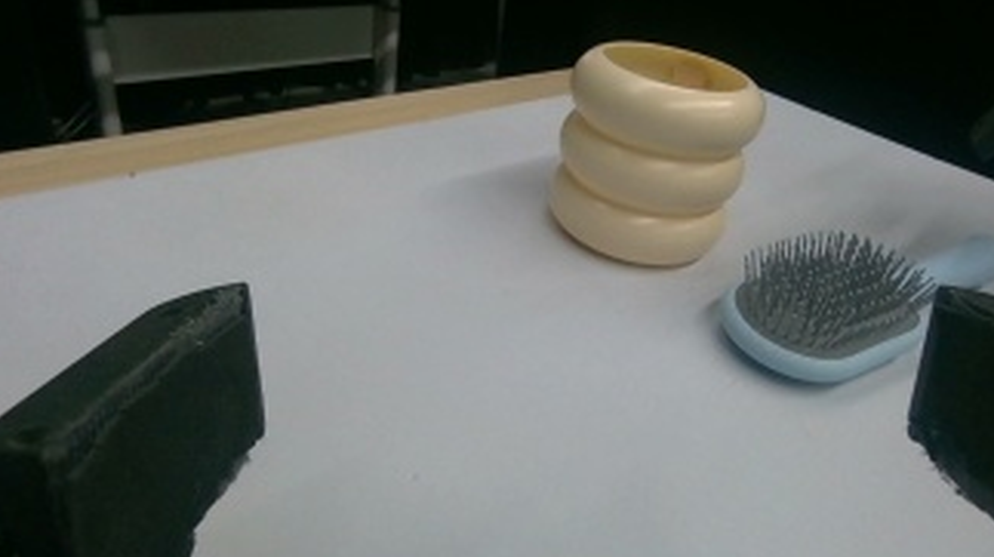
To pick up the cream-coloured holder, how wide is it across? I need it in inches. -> 3.9 inches
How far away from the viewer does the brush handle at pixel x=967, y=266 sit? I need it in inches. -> 15.2 inches
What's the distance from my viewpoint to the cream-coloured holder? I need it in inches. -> 12.6 inches
